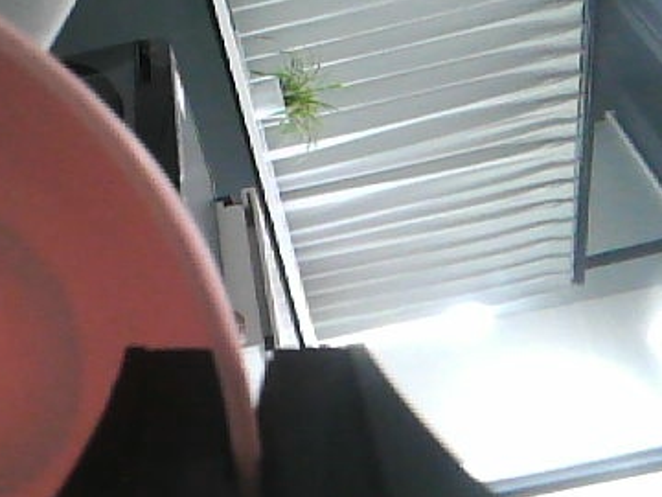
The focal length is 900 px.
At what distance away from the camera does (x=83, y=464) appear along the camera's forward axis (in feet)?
0.301

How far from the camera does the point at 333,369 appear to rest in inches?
4.40

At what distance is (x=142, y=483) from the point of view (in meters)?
0.090

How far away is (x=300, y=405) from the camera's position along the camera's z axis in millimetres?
104

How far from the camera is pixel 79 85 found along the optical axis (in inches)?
4.48

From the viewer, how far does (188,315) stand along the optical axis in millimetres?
141

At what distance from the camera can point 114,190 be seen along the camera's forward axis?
0.138m

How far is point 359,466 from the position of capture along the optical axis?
96 mm

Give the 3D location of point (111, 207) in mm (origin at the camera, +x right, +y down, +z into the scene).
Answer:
(-35, -6, 141)

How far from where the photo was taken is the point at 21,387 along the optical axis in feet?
0.541
